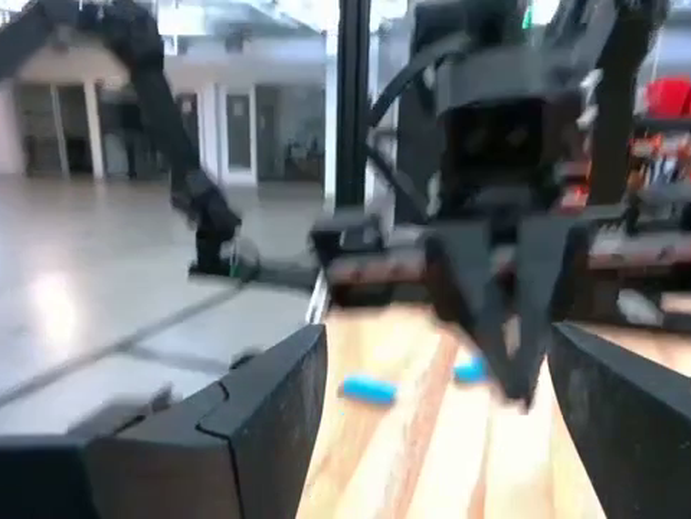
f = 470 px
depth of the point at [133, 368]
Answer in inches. Somewhere near 85.5 in.
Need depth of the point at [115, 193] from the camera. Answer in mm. 5595 mm, roughly.
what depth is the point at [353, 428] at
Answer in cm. Roughly 38.7 cm.
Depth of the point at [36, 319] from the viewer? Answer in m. It's about 2.713 m away.
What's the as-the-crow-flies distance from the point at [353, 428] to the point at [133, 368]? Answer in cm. Close to 204.9 cm.
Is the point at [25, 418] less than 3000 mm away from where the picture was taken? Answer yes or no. yes
